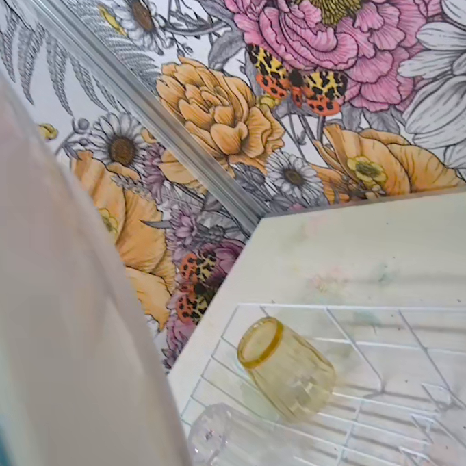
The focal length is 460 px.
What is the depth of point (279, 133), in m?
0.774
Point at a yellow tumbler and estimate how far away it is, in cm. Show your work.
Location: (287, 373)
Edges: (261, 392), (310, 343)
Size in the image = √((310 - 261)² + (392 - 343)²) = 69 px
Actual size ≈ 7.4 cm
Distance from the camera = focal length × actual size / size in the image = 460 × 7.4 / 69 = 49.3 cm
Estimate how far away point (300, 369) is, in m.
0.500
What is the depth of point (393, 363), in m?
0.507
